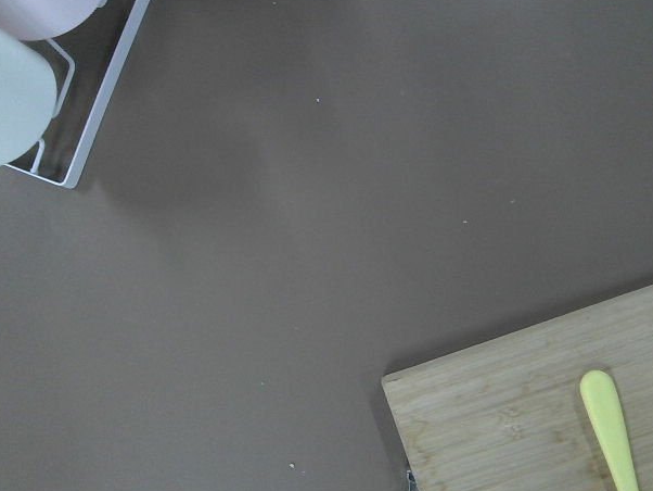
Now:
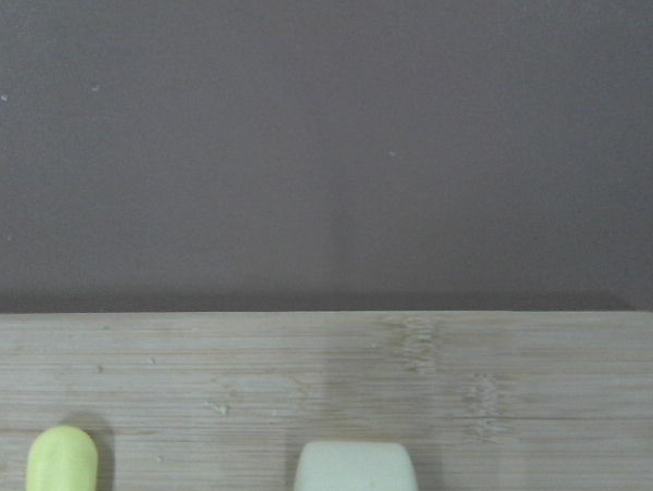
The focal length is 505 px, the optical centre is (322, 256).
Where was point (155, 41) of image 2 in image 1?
[536, 168]
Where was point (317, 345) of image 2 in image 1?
out of view
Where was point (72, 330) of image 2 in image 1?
[570, 325]
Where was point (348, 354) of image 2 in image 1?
out of view
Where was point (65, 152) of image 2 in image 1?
[510, 240]
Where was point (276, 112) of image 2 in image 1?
[612, 185]
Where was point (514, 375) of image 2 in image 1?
out of view
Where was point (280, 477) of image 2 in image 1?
out of view
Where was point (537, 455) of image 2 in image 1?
out of view
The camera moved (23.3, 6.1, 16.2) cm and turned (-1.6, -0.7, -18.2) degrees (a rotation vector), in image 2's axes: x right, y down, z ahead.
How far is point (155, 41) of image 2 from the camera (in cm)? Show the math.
In image 1: (536, 168)
Lens distortion: small
Corrected for the turn = (536, 168) rotated by (1.6, 0.7, 18.2) degrees = (563, 226)
Shift in x = 563 - 155 = 408 px
Pixels from centre = 563 - 322 = 241 px
Depth = (focal length × move right - pixels from centre × move ahead) / shift = (505 × 23.3 - 241 × 16.2) / 408 = (11766.5 - 3904.2) / 408 = 7862.3 / 408 = 19.3 cm
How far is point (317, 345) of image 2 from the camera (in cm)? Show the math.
In image 1: out of view, so can't triangulate
Depth ≈ 16.8 cm
